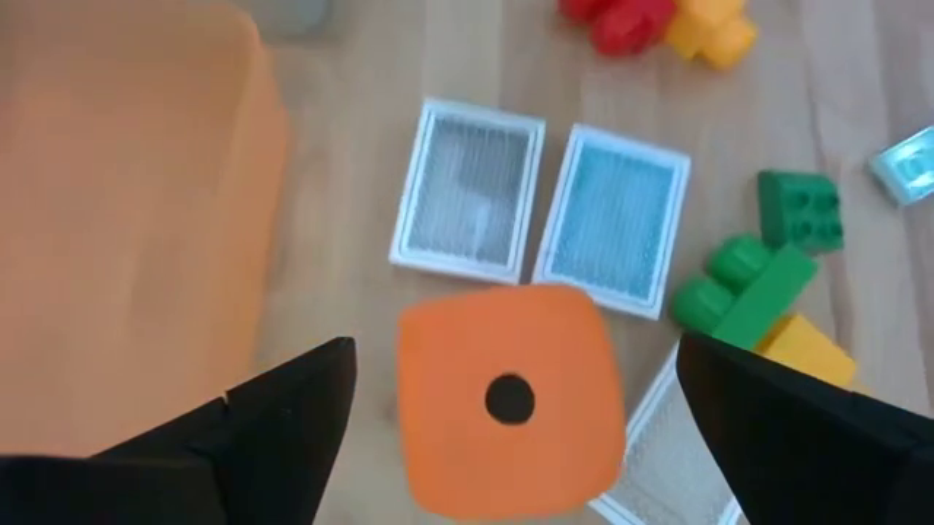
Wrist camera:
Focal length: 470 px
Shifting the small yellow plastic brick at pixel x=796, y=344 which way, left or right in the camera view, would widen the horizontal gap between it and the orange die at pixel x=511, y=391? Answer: right
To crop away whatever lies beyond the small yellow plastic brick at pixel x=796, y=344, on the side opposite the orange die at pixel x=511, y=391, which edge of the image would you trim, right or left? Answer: right
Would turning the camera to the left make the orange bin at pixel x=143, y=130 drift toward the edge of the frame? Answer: no
